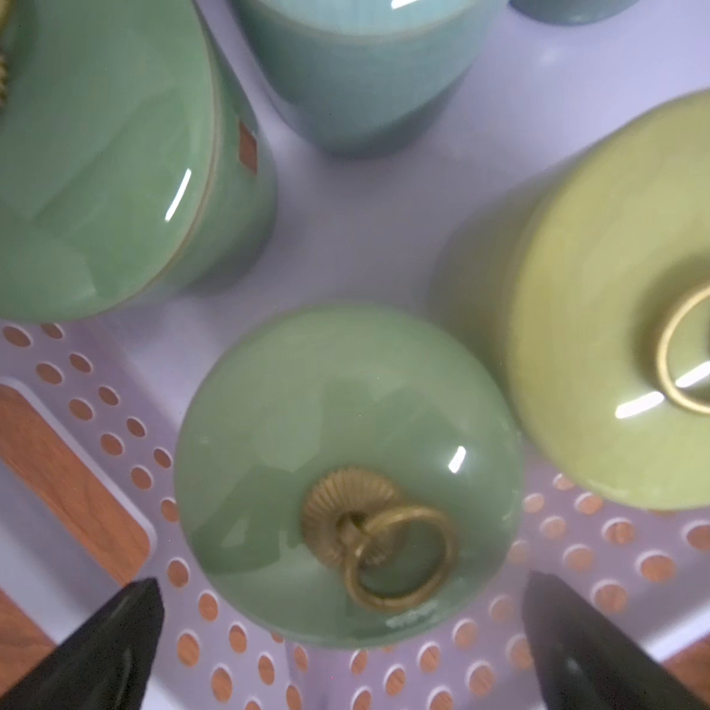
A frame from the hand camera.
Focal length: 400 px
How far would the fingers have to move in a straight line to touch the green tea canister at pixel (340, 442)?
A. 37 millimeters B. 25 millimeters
A
